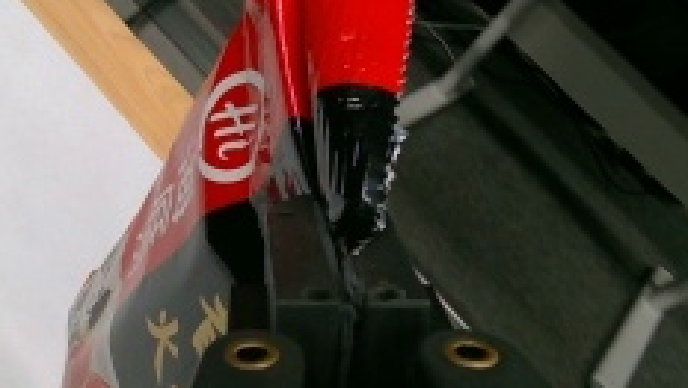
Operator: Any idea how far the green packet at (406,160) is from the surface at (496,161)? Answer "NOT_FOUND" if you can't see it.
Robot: NOT_FOUND
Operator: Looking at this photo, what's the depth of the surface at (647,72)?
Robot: I'd estimate 1.58 m.
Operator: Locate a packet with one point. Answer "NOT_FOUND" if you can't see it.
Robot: (295,116)
